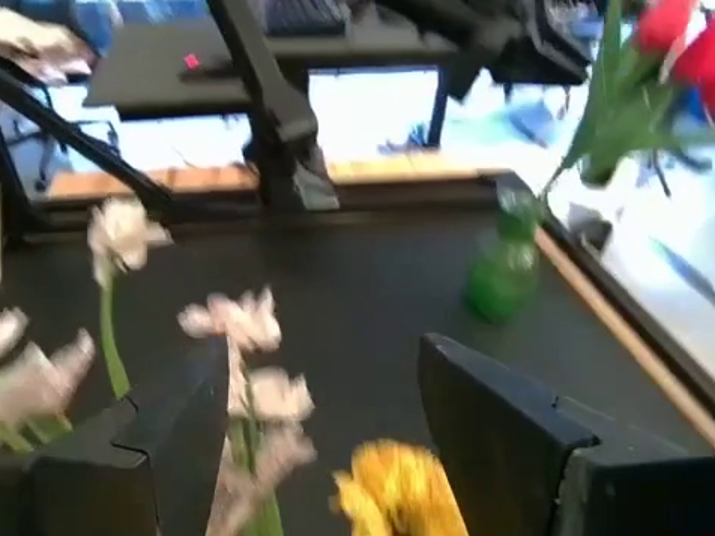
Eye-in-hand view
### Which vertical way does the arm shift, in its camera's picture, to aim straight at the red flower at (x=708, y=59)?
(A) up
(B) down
A

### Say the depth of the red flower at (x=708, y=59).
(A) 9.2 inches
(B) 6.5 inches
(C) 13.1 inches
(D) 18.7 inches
C

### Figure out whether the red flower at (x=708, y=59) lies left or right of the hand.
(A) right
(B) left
A

